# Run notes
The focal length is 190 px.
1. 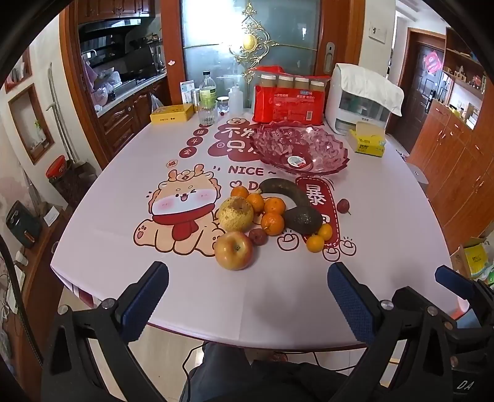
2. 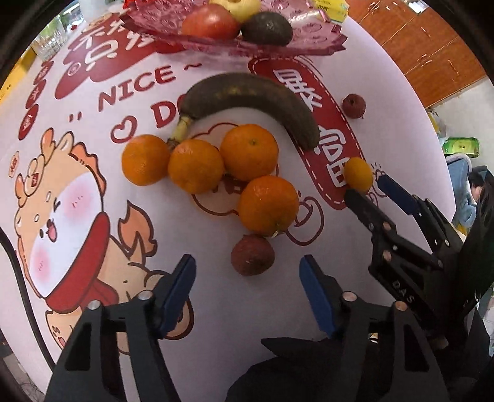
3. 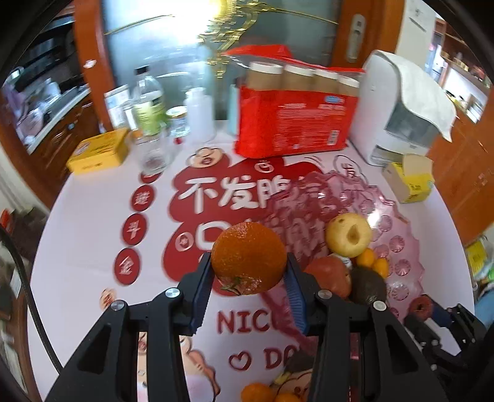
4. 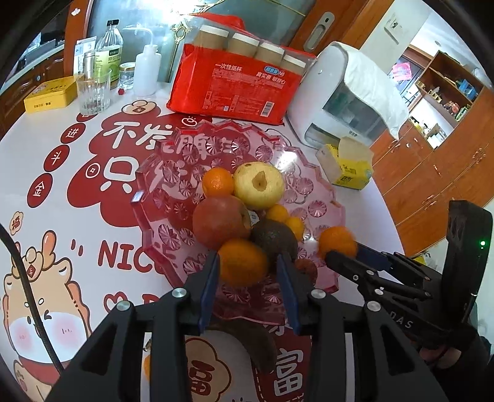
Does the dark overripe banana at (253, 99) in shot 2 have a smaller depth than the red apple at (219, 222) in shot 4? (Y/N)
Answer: Y
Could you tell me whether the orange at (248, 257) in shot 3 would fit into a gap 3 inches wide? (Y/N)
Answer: Y
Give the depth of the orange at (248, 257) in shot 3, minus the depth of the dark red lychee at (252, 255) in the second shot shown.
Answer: -1.4 inches
